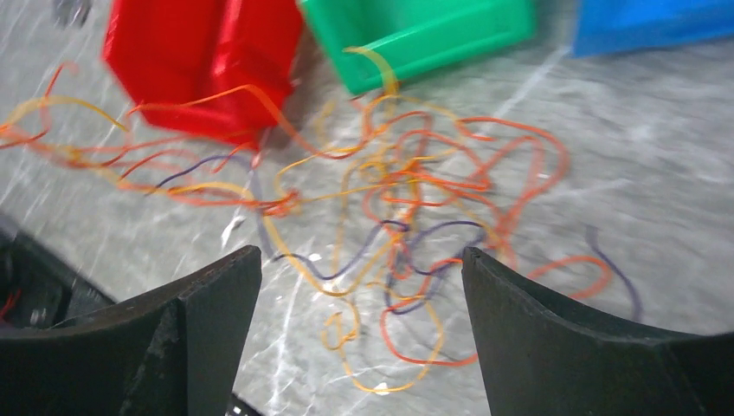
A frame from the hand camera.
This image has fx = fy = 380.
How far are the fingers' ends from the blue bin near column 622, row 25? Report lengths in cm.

17 cm

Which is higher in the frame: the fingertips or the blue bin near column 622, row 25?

the blue bin near column 622, row 25

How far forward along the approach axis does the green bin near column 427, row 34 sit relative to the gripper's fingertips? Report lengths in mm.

141 mm

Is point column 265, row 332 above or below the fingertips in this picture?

below

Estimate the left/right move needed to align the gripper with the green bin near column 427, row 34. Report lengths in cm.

right 4 cm

